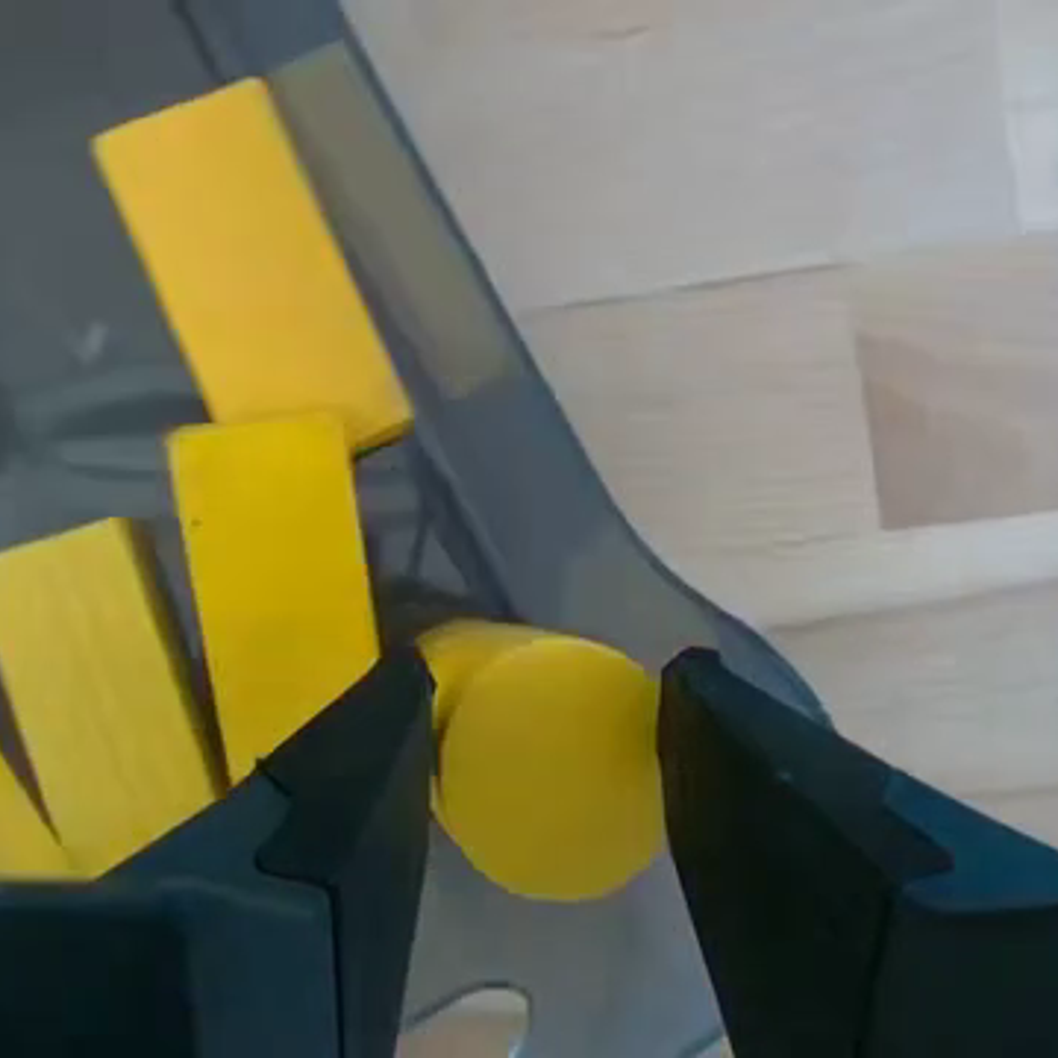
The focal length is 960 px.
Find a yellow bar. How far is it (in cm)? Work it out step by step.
Location: (257, 471)
Opposite edges: (198, 606), (366, 577)
Apparent size = √((366 - 198)² + (606 - 577)²) = 170 px
Actual size ≈ 2.5 cm
Depth = focal length · actual size / apparent size = 960 · 2.5 / 170 = 14.1 cm
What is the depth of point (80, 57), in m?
0.184
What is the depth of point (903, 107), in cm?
16.4
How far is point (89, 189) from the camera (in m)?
0.183
